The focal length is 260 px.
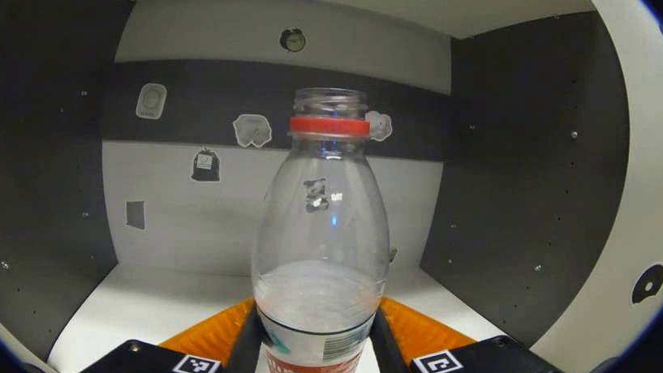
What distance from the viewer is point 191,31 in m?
0.233

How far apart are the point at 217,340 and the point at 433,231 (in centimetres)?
39.7

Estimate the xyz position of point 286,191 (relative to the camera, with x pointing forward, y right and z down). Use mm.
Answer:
(92, -16, 2)

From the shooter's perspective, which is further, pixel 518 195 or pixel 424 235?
pixel 424 235

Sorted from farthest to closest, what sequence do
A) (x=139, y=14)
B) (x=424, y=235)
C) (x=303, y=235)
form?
(x=424, y=235) > (x=139, y=14) > (x=303, y=235)

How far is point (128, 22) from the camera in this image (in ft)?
0.641

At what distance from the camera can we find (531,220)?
22.8cm

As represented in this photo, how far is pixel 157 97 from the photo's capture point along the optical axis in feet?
0.815

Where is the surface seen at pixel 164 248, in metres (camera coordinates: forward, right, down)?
(0.304, -0.235, 0.105)

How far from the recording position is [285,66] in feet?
0.931

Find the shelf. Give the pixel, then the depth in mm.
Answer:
(147, 306), 227 mm

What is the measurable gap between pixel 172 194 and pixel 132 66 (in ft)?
0.666

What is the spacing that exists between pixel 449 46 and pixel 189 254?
0.540m

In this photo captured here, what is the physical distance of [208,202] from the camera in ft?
1.014

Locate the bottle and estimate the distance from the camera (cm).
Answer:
[321,242], 8.8 cm

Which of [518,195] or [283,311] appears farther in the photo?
[518,195]

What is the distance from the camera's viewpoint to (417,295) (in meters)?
0.350

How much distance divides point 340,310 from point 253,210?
263 mm

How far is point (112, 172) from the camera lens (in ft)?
0.829
